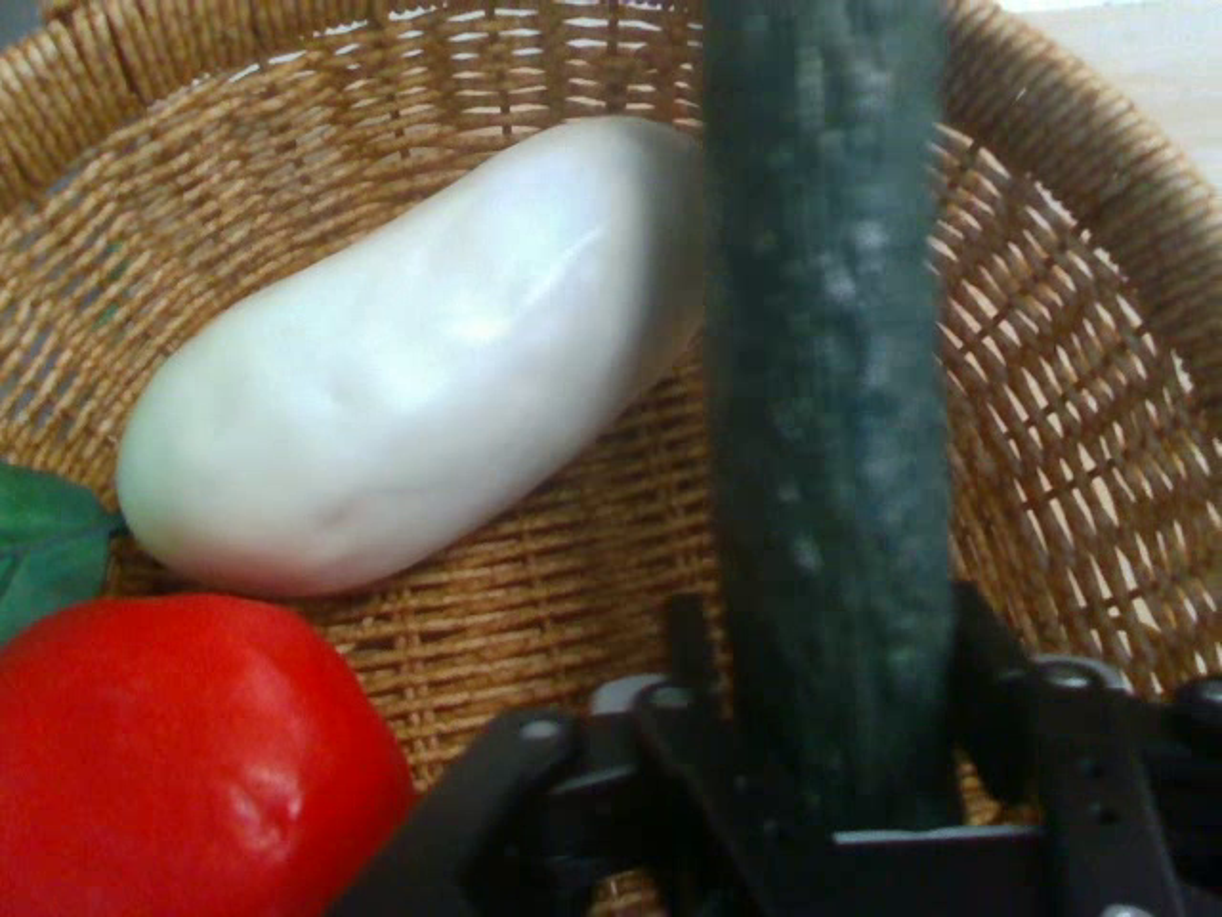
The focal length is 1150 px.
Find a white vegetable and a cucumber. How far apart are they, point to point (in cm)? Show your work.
White vegetable: at (411, 352), depth: about 19.9 cm
Cucumber: at (829, 381), depth: about 14.9 cm
Offset in the image plane: about 6.3 cm
Depth offset = 19.9 - 14.9 = 5.0 cm
Straight-line distance = sqrt(offset in the image plane^2 + depth offset^2) = sqrt(6.3^2 + 5.0^2) = 8.0 cm
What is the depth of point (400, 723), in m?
0.234
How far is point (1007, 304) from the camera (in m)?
0.231
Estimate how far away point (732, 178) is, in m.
0.154
